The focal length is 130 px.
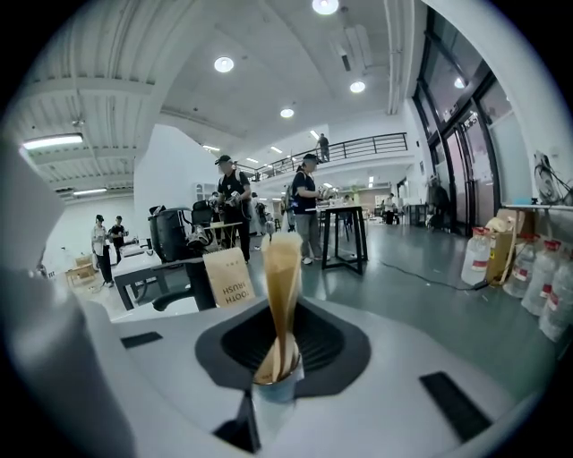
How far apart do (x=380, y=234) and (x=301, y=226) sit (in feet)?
8.382

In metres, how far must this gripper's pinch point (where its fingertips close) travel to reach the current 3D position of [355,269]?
1.546

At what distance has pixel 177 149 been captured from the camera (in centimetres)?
278.4

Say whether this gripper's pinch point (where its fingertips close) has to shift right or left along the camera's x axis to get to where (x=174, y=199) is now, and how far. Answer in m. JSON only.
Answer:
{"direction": "left", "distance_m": 2.912}

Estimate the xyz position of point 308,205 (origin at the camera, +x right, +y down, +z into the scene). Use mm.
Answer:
(254, -320, 1758)

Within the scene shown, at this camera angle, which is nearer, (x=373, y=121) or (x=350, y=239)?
(x=350, y=239)

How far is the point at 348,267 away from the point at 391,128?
6206 millimetres

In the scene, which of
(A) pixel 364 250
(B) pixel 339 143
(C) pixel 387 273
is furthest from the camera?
(B) pixel 339 143

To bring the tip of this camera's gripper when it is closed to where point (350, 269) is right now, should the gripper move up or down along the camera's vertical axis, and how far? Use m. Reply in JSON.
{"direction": "down", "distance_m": 0.433}

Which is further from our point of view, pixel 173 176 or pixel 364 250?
pixel 173 176

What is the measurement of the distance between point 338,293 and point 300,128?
7491mm

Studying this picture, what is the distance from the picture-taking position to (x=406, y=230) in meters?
3.182

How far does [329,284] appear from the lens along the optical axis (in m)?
1.246

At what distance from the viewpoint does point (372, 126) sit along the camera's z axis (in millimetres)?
4326

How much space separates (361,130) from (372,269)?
238.87 inches

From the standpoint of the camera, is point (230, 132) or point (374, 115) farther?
point (230, 132)

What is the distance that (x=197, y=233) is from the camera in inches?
79.44

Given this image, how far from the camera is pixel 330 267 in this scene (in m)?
1.603

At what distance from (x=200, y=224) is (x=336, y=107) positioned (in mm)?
6666

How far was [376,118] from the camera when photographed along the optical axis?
4132 mm

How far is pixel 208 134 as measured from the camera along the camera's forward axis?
6.109m

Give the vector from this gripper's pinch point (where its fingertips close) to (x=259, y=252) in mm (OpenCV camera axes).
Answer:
(-626, 439, 2666)

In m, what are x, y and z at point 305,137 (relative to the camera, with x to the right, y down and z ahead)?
(0.887, -4.982, 6.433)

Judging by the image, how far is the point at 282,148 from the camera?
736.3 centimetres

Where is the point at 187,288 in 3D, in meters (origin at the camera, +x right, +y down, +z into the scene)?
(-0.205, 0.120, 0.222)

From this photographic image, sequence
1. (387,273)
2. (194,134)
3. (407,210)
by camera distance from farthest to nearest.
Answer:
(194,134) → (407,210) → (387,273)

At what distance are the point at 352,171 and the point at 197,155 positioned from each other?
587.9cm
